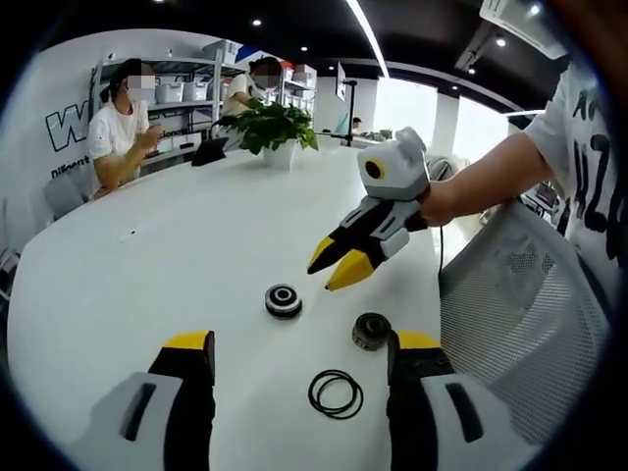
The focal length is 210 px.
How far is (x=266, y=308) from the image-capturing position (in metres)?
0.233

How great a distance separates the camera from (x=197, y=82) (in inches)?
58.70

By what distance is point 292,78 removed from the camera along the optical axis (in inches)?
127.02

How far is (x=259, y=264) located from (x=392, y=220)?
19.6 centimetres

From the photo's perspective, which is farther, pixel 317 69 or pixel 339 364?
pixel 317 69

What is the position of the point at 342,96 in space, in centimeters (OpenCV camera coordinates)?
(33.7, -146.7, 177.2)

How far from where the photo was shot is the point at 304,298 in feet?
0.827

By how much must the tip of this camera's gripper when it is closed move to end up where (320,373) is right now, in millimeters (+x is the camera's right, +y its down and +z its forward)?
(6, 69, 52)

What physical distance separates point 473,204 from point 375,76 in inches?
222.14

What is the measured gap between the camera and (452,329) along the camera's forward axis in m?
0.218

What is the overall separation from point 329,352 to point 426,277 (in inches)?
8.34

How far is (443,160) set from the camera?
0.699 metres

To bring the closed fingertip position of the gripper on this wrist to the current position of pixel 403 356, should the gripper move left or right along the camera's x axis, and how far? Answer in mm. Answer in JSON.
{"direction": "right", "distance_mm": 40}

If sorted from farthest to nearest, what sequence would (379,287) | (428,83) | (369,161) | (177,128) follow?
(428,83), (177,128), (379,287), (369,161)

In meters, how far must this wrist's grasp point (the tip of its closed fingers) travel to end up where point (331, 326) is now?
0.114

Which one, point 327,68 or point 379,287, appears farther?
point 327,68

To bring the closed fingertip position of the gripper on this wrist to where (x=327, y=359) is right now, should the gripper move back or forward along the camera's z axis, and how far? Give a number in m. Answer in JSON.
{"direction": "forward", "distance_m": 0.068}

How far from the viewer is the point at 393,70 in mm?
3465

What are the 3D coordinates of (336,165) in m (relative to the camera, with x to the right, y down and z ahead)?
(0.122, -0.347, 0.939)

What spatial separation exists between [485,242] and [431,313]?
148mm

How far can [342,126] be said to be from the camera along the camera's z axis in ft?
6.079

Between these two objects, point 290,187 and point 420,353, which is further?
point 290,187

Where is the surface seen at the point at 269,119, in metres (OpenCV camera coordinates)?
(-0.152, -0.441, 0.669)

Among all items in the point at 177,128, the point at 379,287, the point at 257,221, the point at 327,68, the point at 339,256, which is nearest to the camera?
the point at 339,256

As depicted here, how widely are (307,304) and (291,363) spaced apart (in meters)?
0.081

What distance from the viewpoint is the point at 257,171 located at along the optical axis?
2.508ft

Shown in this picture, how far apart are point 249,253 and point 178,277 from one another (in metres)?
0.121
